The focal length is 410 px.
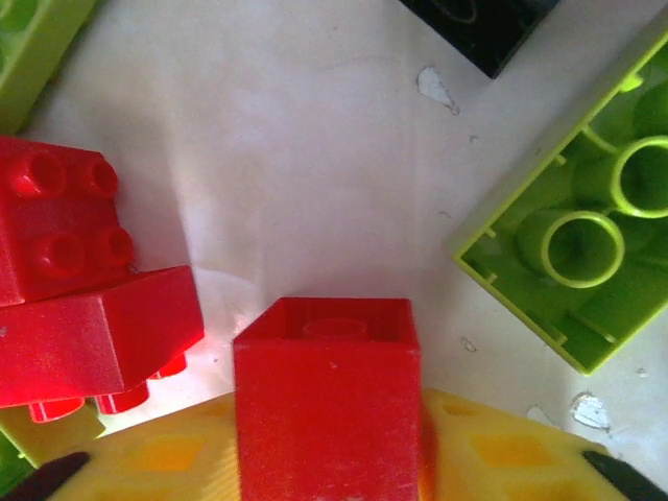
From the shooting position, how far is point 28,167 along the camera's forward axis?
7.6 centimetres

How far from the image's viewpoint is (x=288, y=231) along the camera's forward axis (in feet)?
0.321

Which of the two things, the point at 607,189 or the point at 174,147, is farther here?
the point at 174,147

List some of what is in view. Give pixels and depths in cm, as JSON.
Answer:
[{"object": "small red brick", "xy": [326, 407], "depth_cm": 6.7}]

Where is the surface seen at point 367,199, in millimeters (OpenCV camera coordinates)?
(8, -13, 94)

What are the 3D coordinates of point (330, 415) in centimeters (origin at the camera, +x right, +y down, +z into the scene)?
(-0.1, 2.6, 6.7)

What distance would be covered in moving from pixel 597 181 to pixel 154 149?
9.6 centimetres

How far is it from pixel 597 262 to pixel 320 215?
2.21 inches

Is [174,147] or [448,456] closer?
[448,456]

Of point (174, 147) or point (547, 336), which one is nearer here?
point (547, 336)

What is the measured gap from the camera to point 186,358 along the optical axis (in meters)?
0.106

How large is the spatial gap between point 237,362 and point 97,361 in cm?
2.8

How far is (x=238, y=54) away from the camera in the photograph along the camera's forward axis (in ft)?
0.309

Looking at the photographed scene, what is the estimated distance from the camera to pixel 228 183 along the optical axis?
0.098 metres

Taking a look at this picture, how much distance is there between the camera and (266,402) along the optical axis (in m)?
0.068

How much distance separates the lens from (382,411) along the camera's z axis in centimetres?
6.7

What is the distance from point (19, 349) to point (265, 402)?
0.049 meters

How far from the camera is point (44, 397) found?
0.077 meters
